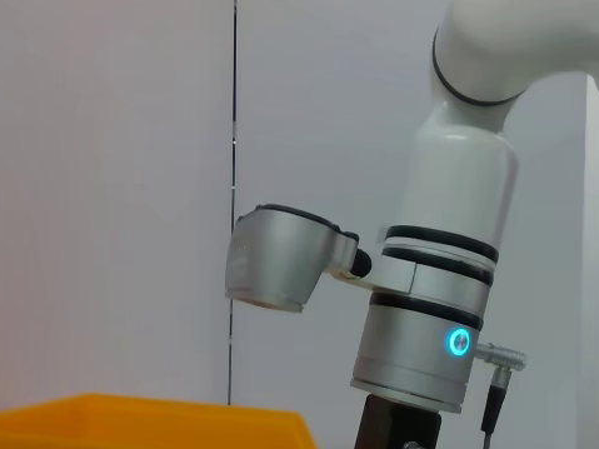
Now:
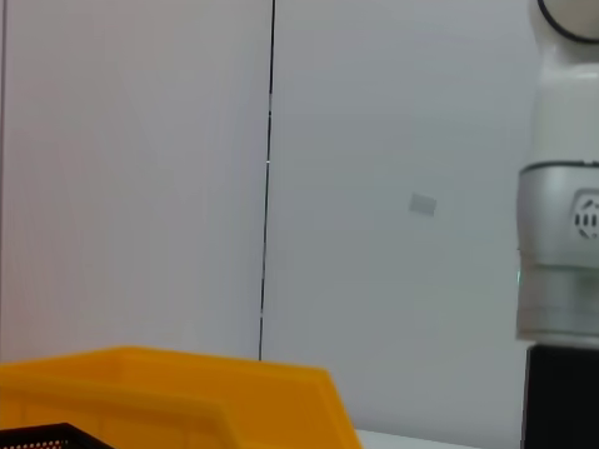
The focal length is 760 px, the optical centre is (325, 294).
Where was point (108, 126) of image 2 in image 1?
[66, 167]
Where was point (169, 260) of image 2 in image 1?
[133, 301]
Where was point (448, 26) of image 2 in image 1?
[409, 59]
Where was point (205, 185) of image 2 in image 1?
[169, 223]
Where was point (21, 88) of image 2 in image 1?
out of view
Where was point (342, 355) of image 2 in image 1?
[313, 391]
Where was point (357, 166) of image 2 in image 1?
[322, 200]
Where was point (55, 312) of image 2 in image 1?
[14, 360]
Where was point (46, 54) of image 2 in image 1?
[1, 95]
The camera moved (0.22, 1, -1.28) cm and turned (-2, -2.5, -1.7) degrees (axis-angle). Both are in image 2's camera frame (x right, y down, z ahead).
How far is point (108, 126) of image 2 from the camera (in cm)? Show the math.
Same point in image 1: (66, 167)
Lens distortion: small
Without the rotation = (66, 167) rotated by (2, 2.5, 1.7) degrees = (105, 134)
Shift in y = 134 - 126 = 8 px, too small to triangulate
Depth ≈ 67.4 cm
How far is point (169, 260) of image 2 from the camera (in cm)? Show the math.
Same point in image 1: (133, 301)
Lens distortion: small
Without the rotation = (133, 301) rotated by (2, 2.5, 1.7) degrees = (168, 269)
Shift in y = 269 - 260 = 9 px, too small to triangulate
Depth ≈ 76.4 cm
